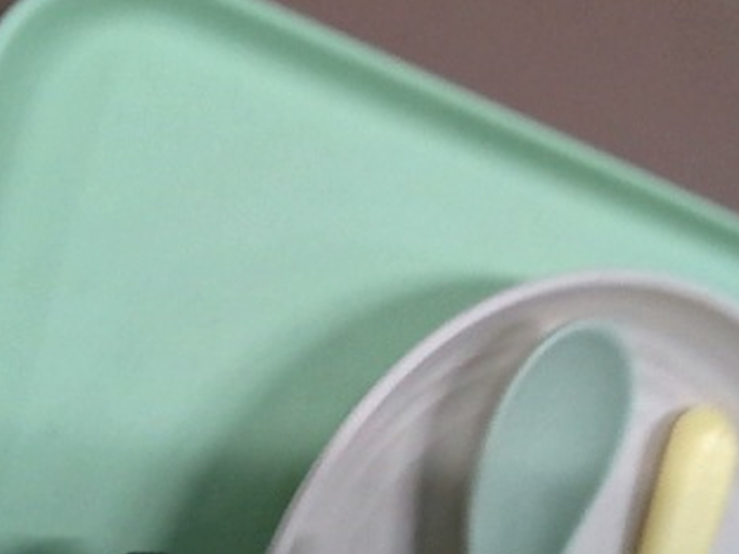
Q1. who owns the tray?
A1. Can't tell who owns it from a photo.

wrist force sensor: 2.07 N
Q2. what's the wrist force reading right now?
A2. 2.07 N

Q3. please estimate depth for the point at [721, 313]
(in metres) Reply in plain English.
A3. The range from the camera to the point at [721, 313] is 0.219 m.

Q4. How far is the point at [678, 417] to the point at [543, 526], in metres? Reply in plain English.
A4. Measured point to point, the point at [678, 417] and the point at [543, 526] are 0.051 m apart.

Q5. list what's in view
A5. A tray, a round dish, a spoon and a rounded stick-like piece, with a plain surface behind.

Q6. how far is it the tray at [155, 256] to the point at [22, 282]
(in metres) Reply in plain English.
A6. Going straight from the tray at [155, 256] to the point at [22, 282] covers 0.025 m.

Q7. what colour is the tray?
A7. The tray is light green.

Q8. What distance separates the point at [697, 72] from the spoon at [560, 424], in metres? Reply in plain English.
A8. Taking depth into account, the point at [697, 72] and the spoon at [560, 424] are 0.123 m apart.

